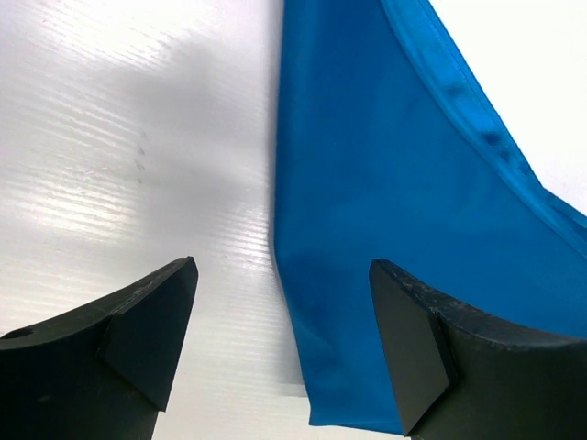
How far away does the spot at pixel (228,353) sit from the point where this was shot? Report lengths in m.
Around 0.240 m.
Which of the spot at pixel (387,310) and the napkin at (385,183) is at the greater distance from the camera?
The napkin at (385,183).
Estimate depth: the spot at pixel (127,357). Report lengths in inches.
Around 3.5 in.
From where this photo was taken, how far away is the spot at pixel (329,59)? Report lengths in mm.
Around 188 mm.
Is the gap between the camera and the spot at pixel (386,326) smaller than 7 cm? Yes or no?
No.
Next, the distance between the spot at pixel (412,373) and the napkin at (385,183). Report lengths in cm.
Around 14.5 cm.
